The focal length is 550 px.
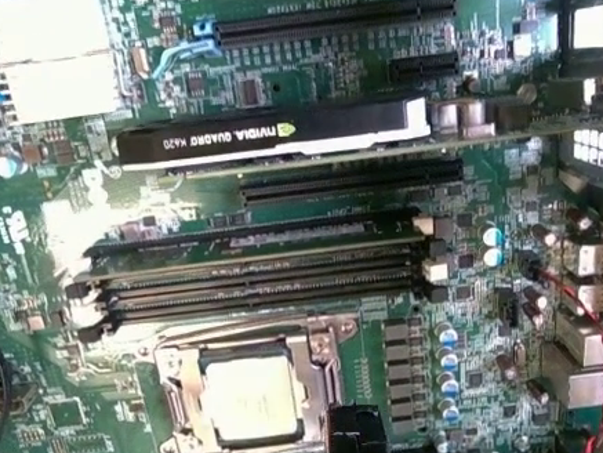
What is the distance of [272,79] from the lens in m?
0.215

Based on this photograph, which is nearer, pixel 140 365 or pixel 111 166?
pixel 111 166

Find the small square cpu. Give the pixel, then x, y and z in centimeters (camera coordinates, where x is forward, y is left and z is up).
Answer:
(247, 392), at (24.6, 2.5, -7.7)

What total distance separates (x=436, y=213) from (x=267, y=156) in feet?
0.336

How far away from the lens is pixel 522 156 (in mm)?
224

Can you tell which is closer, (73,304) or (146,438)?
(73,304)

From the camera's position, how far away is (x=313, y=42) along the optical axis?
0.211m

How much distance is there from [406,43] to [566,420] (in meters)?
0.196

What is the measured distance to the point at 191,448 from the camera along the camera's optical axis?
256 mm

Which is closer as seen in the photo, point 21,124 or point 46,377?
point 21,124

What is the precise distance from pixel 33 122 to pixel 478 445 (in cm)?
25.1

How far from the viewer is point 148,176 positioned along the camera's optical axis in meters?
0.225

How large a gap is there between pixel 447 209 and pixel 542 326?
7.4 centimetres

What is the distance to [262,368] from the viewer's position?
0.243 metres

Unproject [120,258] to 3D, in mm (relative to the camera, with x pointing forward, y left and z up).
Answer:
(218, 72, -13)

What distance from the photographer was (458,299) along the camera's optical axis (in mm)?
241

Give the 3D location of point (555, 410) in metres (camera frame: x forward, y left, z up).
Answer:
(0.259, -0.125, -0.091)

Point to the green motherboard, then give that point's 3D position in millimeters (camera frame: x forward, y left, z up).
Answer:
[50,216], at (230, 105, 4)

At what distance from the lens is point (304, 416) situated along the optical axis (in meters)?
0.249
